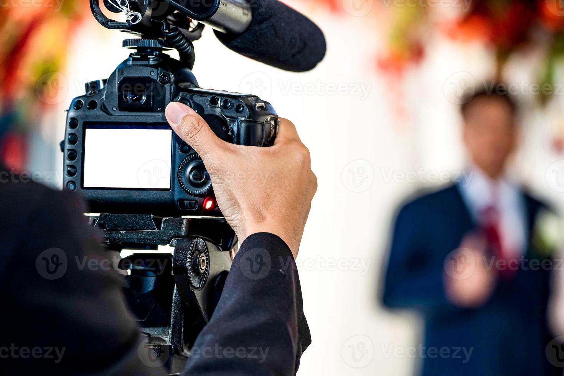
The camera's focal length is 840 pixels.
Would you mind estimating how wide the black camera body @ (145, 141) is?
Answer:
14.8 centimetres.
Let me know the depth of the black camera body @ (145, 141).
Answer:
57.9 centimetres.
